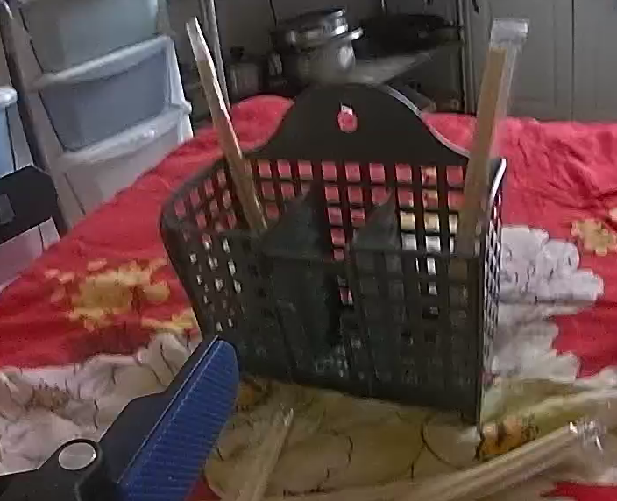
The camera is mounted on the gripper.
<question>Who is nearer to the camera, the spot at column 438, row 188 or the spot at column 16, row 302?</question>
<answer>The spot at column 438, row 188</answer>
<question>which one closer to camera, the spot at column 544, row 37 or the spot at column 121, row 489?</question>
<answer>The spot at column 121, row 489</answer>
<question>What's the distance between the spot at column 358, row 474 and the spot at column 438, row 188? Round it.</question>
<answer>6 in</answer>
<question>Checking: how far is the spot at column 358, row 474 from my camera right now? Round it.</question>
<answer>10 in</answer>
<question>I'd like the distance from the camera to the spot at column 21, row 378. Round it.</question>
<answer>14 in</answer>
